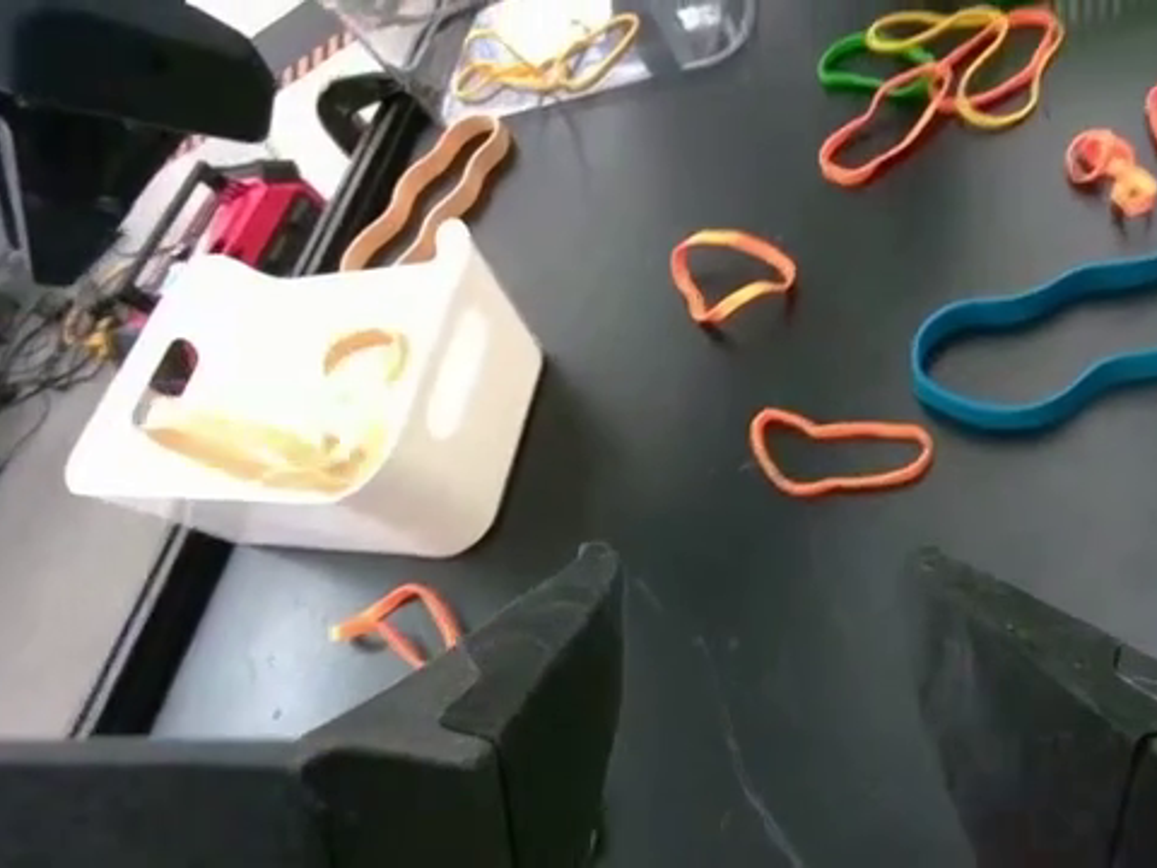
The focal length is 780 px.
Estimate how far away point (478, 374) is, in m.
0.345
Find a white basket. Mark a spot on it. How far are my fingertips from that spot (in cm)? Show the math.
Where the fingertips would meet: pixel (766, 578), depth ≈ 11.0 cm
White basket: pixel (261, 321), depth ≈ 42.7 cm
Forward = object depth − fingertip depth = 42.7 − 11.0 = 31.7 cm
Right of the fingertips ≈ -24.8 cm
Down from the fingertips ≈ -8.5 cm
Total distance = √(forward² + right² + down²) = √(31.7² + (-24.8)² + (-8.5)²) = 41.1 cm
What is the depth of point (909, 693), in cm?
26.4
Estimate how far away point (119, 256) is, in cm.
250.6
